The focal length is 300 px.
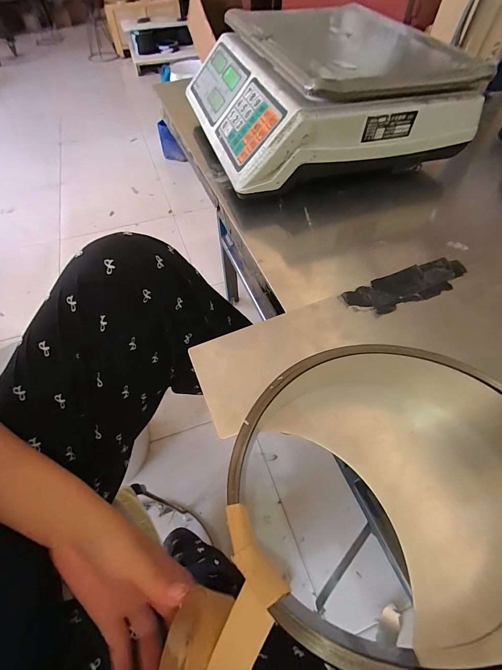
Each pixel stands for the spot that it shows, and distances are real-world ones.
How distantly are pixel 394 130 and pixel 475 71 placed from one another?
87 millimetres

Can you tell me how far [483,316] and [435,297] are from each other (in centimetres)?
4.3

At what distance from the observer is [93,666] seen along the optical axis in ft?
0.953

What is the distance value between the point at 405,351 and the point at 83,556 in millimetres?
304

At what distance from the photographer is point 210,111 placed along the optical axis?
17.68 inches

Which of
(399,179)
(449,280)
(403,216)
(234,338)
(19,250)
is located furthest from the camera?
(19,250)

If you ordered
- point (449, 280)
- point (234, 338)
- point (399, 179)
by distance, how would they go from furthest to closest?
point (399, 179) → point (449, 280) → point (234, 338)

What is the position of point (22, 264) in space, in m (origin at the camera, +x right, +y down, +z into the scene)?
(-1.399, -0.432, 1.819)

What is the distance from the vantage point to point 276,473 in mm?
900

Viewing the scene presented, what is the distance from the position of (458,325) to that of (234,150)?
32.2cm

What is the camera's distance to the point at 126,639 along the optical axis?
261 mm

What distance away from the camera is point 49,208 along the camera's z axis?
5.437ft

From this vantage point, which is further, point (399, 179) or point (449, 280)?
point (399, 179)

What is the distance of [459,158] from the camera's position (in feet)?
2.375

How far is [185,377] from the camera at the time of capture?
44.7 centimetres

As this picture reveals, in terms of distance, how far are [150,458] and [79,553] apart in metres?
0.744

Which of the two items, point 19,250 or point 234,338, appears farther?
point 19,250

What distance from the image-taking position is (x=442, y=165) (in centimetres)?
72.7

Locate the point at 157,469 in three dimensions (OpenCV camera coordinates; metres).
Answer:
(-0.294, 0.422, 0.933)

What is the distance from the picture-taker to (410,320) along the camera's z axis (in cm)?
28.3

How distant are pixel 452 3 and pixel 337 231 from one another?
79.0 centimetres

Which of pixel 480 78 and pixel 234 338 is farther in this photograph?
pixel 480 78

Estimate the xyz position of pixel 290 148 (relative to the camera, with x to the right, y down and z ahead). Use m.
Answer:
(0.044, -0.208, 0.342)
